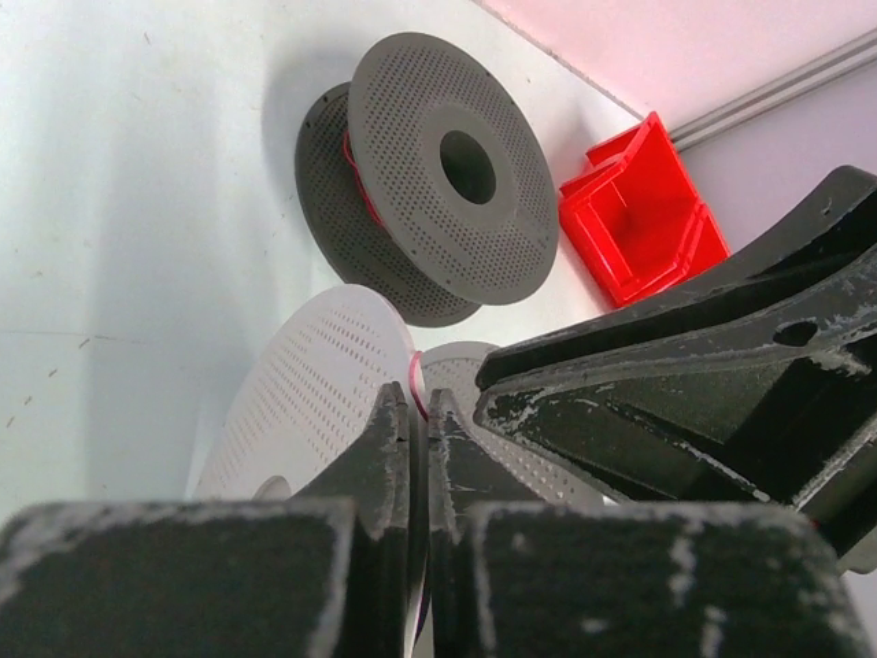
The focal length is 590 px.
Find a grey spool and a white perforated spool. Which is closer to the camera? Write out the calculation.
Grey spool: pixel (367, 259), depth: about 39.9 cm
White perforated spool: pixel (339, 350), depth: about 19.5 cm
Comparison: 19.5 < 39.9
Closer to the camera: white perforated spool
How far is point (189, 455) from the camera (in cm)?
29.9
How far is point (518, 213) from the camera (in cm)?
43.4
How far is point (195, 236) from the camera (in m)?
0.331
